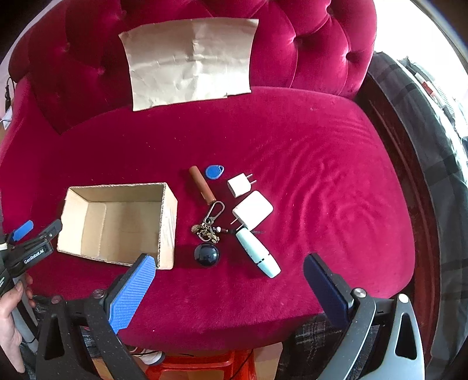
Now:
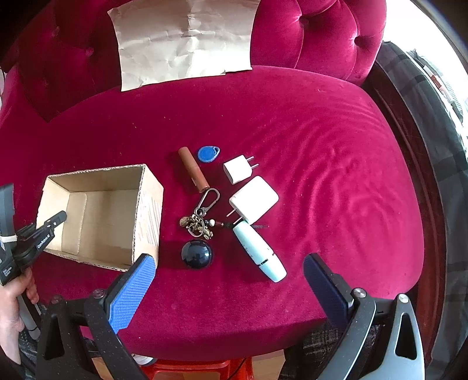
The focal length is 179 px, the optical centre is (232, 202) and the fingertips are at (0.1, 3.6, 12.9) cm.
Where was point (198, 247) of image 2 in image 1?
[207, 249]
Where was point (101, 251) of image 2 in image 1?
[121, 254]
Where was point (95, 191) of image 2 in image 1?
[114, 201]
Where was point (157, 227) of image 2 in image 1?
[173, 233]
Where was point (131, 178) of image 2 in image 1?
[152, 193]
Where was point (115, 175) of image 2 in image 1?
[136, 190]
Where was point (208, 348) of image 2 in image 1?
[214, 337]
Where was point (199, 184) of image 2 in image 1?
[207, 197]
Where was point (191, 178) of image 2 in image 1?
[200, 192]
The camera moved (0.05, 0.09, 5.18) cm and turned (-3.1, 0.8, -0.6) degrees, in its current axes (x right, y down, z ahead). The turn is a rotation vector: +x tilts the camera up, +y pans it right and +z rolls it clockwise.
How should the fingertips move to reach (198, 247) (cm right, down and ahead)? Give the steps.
Match in image 1: (207, 249)
Lens distortion: small
Without the rotation = (207, 249) rotated by (3.1, -0.8, 0.6) degrees = (204, 239)
Disparity in y = 239 - 247 = -8 px, too small to triangulate
Estimated depth ≈ 19.4 cm
Right of the camera ≈ -3.8 cm
Down from the camera ≈ 5.1 cm
From the fingertips = (right, down, depth) - fingertips = (-3.8, 5.1, 19.4) - (0.1, 3.6, 12.9) = (-3.9, 1.5, 6.5) cm
Between the fingers? no
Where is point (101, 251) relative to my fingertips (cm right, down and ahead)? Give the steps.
Match in image 1: (121, 254)
Lens distortion: too large to triangulate
Estimated depth ≈ 20.8 cm
Right of the camera ≈ -19.5 cm
Down from the camera ≈ 7.4 cm
From the fingertips = (right, down, depth) - fingertips = (-19.5, 7.4, 20.8) - (0.1, 3.6, 12.9) = (-19.6, 3.8, 7.9) cm
Between the fingers? no
